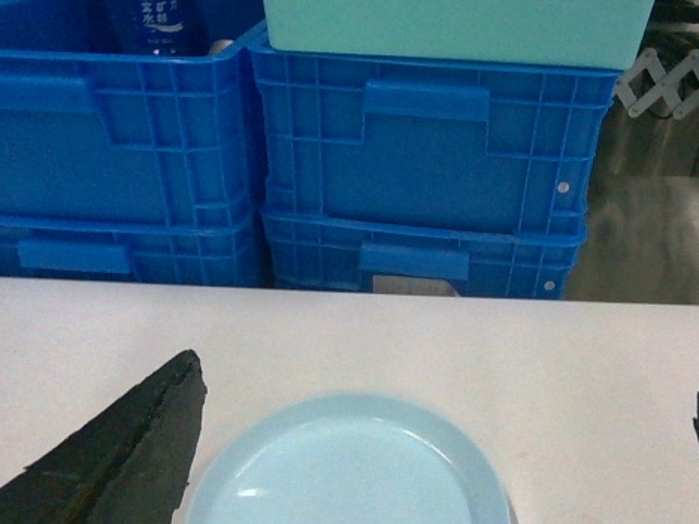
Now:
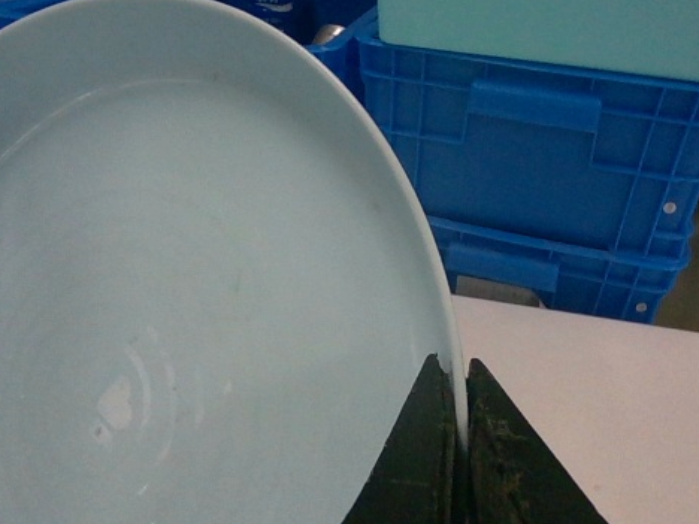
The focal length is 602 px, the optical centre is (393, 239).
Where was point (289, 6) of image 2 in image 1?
[179, 26]
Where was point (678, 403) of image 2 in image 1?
[590, 368]
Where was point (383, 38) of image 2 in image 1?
[274, 45]
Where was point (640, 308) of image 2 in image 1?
[548, 286]
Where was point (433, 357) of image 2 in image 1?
on the gripper
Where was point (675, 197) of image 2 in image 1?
[567, 177]
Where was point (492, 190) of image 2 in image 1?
[396, 186]
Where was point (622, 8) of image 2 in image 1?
[497, 2]
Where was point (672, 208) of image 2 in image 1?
[565, 187]
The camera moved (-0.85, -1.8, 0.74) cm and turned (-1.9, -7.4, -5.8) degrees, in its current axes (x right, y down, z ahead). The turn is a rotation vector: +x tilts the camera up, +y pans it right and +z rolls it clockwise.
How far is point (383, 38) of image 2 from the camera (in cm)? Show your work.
In image 1: (274, 45)
Lens distortion: small
Without the rotation = (274, 45) rotated by (1.9, 7.4, 5.8) degrees = (373, 19)
Shift in y = 19 - 38 = -19 px
Pixels from centre = 19 - 239 = -220 px
Depth = (focal length × move down - pixels from centre × move ahead) / shift = (602 × (-1.8) - (-220) × 0.74) / (-19) = (-1083.6 - (-162.8)) / (-19) = -920.8 / (-19) = 48.5 cm
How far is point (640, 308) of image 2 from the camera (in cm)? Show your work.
In image 1: (548, 286)
Lens distortion: small
Without the rotation = (548, 286) rotated by (1.9, 7.4, 5.8) degrees = (629, 288)
Shift in y = 288 - 308 = -20 px
Pixels from centre = 288 - 239 = 49 px
Depth = (focal length × move down - pixels from centre × move ahead) / shift = (602 × (-1.8) - 49 × 0.74) / (-20) = (-1083.6 - 36.26) / (-20) = -1119.86 / (-20) = 56.0 cm
